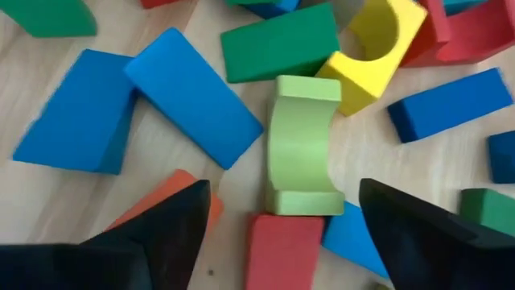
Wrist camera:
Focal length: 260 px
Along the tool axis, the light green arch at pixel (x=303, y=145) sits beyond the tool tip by 24 mm.
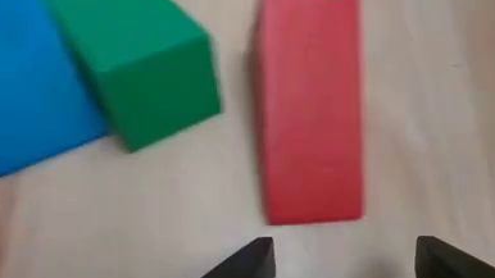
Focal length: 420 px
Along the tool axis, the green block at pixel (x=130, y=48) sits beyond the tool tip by 8 mm.
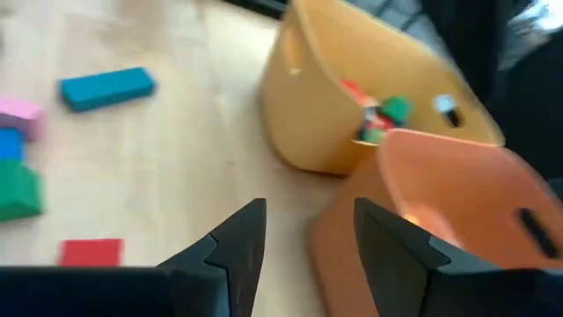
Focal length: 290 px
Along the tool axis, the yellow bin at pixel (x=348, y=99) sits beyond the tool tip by 126 mm.
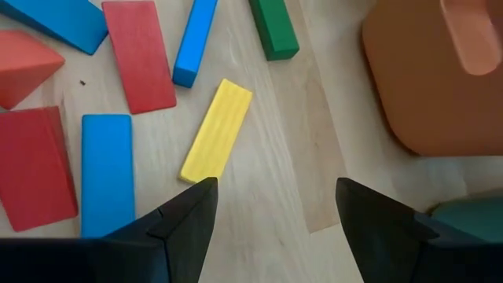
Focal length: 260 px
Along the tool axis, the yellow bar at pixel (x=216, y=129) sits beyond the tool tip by 60 mm.
